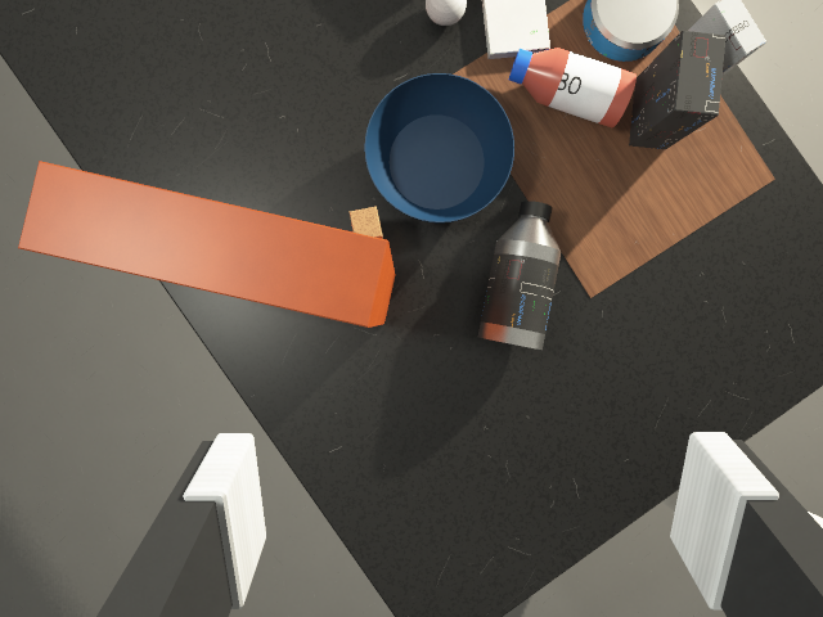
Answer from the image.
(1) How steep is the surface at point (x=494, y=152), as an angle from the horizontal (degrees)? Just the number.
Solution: 60
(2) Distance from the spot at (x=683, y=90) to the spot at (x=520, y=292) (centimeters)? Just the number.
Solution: 21.7
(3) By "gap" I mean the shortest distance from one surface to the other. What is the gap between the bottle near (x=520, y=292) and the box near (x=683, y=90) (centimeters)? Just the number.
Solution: 11.1
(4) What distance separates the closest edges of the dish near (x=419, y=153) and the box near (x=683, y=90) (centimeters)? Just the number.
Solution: 12.8
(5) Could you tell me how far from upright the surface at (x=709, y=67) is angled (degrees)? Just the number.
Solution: 90
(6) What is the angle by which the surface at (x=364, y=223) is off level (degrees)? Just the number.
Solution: 0
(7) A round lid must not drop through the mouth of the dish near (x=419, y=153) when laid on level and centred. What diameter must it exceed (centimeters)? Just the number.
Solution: 13.5
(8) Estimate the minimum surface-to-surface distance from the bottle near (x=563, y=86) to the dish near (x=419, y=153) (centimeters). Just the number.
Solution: 3.8
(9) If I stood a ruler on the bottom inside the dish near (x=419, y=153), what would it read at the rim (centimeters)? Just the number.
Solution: 4.9
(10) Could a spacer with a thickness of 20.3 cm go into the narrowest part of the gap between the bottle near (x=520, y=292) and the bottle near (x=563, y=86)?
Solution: No.
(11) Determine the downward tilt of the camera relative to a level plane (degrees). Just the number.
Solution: 89
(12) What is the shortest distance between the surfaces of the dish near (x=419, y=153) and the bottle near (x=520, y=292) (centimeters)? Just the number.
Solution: 2.6
